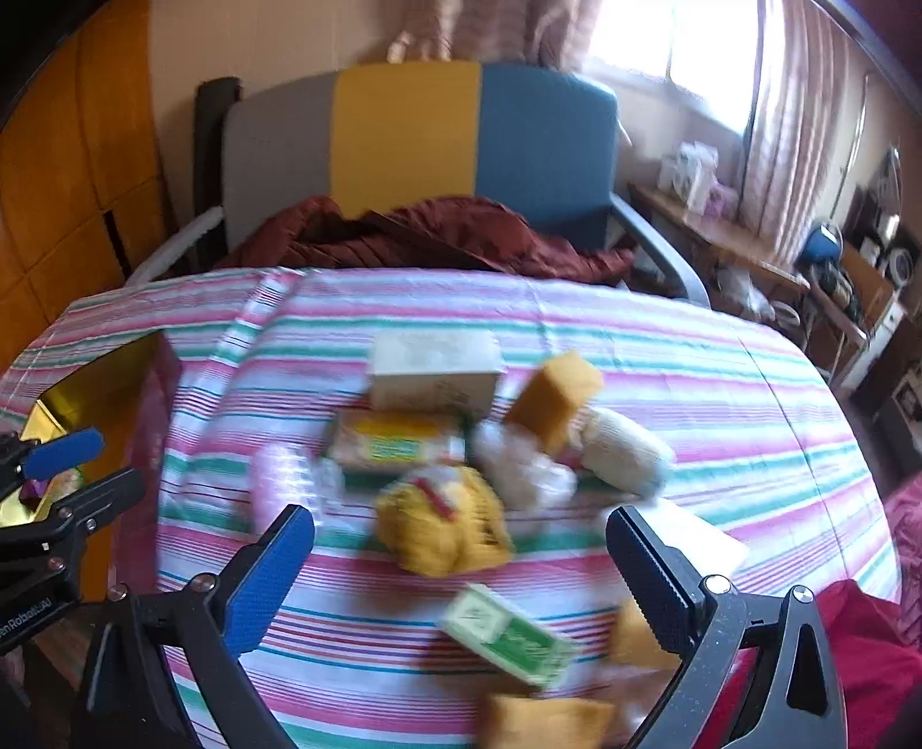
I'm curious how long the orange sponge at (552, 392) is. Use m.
roughly 0.065 m
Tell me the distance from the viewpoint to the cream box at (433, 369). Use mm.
roughly 246 mm
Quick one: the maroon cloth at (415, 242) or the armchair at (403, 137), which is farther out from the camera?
the armchair
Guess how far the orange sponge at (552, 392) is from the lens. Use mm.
roughly 217 mm
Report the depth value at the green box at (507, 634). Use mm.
roughly 153 mm
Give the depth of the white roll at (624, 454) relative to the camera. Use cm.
roughly 22.4 cm
